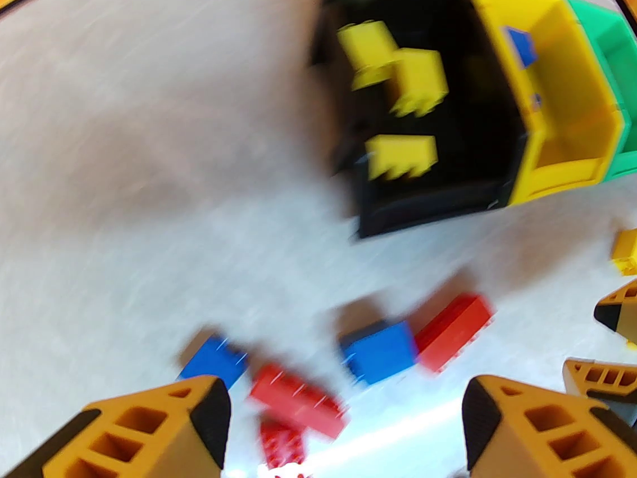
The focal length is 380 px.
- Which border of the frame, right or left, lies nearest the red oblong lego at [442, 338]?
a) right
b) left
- a)
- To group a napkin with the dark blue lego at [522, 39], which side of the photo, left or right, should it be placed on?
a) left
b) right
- b)
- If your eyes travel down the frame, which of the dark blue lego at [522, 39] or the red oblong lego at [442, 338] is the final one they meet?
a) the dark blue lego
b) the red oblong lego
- b)
